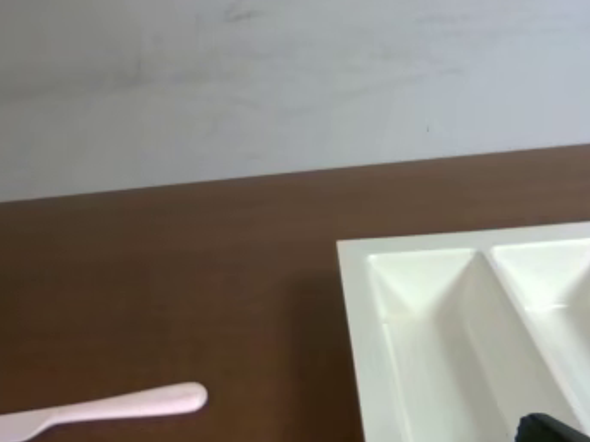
[request] Range to the spot at pixel (477, 173)?
[reply] 0.570 metres
[request] how far is it the spot at pixel (568, 189) to the spot at pixel (31, 352)
[reply] 0.472 metres
[request] The spot at pixel (172, 441) — depth?
[reply] 0.297 metres
